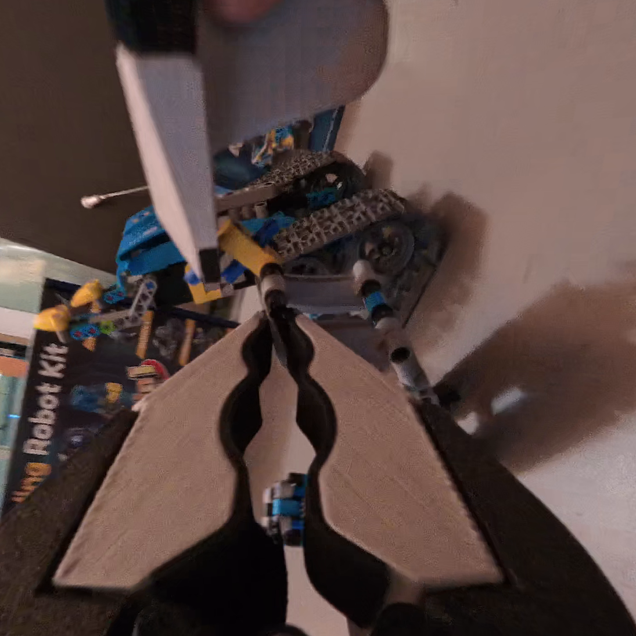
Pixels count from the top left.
The distance from the camera to the surface at [576, 54] is 0.199m.
The distance from the camera to the surface at [85, 417] is 0.419m.
The distance from the camera to the surface at [209, 130] is 0.112m.
The distance from the camera to the surface at [150, 635] is 0.052m.
